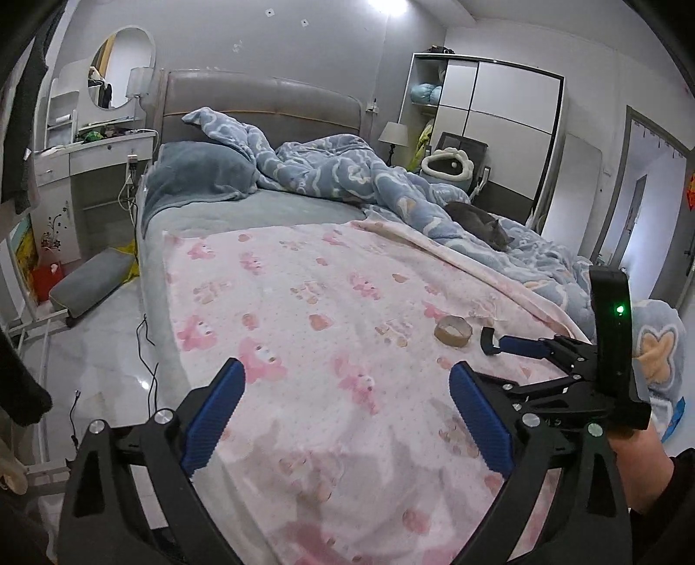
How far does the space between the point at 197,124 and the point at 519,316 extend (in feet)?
4.510

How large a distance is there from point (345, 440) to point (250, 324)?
7.02 inches

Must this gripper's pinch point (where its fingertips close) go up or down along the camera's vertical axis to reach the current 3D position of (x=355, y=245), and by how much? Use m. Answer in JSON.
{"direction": "up", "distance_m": 0.127}

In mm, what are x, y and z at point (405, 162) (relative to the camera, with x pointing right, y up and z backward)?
(615, 1279, -2465)

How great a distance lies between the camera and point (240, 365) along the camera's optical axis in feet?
0.361

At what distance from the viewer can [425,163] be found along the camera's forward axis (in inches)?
71.03

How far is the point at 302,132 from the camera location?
153.5 centimetres

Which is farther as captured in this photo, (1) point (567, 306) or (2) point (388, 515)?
(1) point (567, 306)

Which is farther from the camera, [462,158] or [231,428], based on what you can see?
[462,158]

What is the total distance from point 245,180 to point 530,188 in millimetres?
1965

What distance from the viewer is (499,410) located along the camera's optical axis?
0.074 m

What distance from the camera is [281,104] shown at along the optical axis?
1372 mm

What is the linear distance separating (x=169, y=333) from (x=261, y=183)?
78.9cm

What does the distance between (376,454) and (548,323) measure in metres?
0.332

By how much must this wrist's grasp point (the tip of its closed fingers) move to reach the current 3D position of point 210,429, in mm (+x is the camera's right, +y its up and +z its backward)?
(-47, -15, 55)

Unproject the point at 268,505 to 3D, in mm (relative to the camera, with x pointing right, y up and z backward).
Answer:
(-58, -163, -145)

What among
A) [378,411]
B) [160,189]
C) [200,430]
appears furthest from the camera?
[160,189]

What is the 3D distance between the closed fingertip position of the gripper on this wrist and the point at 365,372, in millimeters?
155

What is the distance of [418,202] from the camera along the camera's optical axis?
0.625 metres

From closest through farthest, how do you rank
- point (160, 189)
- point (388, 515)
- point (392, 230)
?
point (388, 515), point (392, 230), point (160, 189)

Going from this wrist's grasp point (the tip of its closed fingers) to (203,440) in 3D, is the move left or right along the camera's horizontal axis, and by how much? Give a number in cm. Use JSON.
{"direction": "left", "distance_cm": 4.7}

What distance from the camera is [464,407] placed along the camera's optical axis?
0.096m

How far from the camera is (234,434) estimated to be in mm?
191

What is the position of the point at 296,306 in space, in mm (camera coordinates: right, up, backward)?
(-66, -24, -352)

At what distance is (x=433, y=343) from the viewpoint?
336 mm

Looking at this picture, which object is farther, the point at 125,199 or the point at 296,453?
the point at 125,199

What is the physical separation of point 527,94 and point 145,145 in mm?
2595
